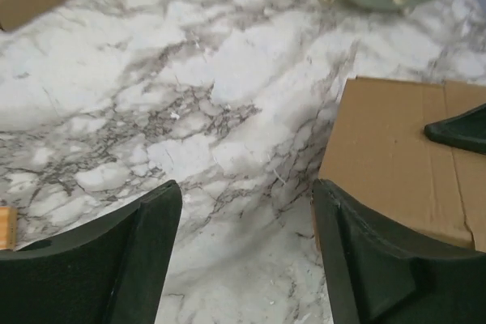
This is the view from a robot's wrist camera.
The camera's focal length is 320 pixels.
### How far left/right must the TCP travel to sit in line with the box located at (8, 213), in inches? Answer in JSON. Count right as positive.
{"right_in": -6.6}

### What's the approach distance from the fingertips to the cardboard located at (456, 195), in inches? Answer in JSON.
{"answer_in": 0.9}

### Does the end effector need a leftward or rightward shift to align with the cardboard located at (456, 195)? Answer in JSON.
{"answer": "right"}

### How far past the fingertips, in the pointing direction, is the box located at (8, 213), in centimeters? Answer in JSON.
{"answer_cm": 2.3}

